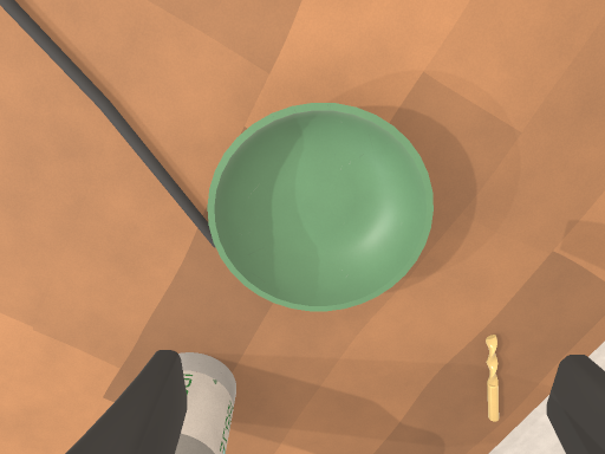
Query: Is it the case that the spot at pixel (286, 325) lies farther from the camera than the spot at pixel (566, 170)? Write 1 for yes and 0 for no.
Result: 1
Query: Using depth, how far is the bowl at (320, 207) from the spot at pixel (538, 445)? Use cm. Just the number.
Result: 172.5
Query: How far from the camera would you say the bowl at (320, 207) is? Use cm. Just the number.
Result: 22.0
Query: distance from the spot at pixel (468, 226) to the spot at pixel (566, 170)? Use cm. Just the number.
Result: 5.2
